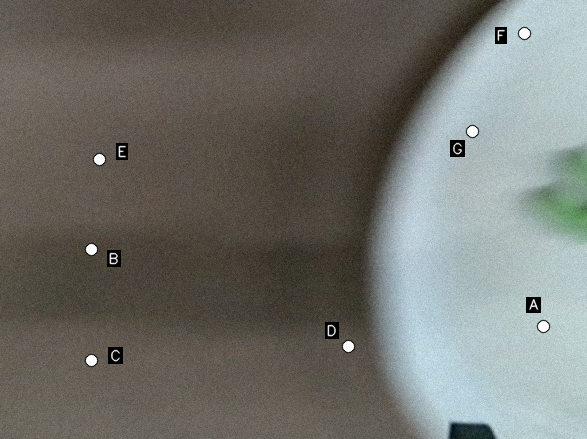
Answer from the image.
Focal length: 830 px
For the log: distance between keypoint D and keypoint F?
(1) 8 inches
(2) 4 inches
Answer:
2
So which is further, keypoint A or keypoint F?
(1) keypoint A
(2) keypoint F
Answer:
1
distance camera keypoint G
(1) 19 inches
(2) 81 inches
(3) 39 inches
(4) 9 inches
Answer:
4
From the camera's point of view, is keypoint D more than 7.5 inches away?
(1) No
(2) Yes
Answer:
2
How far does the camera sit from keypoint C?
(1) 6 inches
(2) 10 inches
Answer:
2
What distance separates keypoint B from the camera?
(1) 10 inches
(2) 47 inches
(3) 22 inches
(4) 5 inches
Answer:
1
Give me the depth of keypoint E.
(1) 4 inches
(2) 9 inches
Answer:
2
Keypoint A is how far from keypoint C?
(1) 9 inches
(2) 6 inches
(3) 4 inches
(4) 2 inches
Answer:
2
